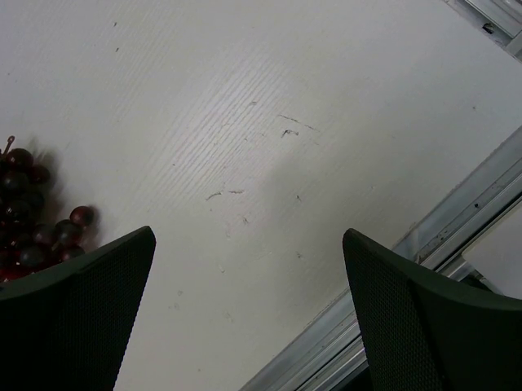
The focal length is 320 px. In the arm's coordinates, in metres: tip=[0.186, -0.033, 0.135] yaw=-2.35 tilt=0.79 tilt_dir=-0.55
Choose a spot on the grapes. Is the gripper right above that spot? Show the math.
Grapes: at (33, 218)
Where the gripper would land: (288, 200)
Error right in the image ≈ -0.241 m
Error up in the image ≈ -0.023 m
Image right, in the arm's axes = (cos(yaw), sin(yaw)) = (cos(-2.35), sin(-2.35)) = (-0.703, -0.711)
Image up, in the arm's axes = (-sin(yaw), cos(yaw)) = (0.711, -0.703)
Move = error right · image right + error up · image up = -0.241 · (-0.703, -0.711) + (-0.023) · (0.711, -0.703) = (0.153, 0.188) m
Target = tip + move = (0.186, -0.033) + (0.153, 0.188) = (0.339, 0.155) m
Distance to move = √(0.153² + 0.188²) = 0.242 m
Lined up (within 0.02 m)? 0.242 ≥ 0.02, so no
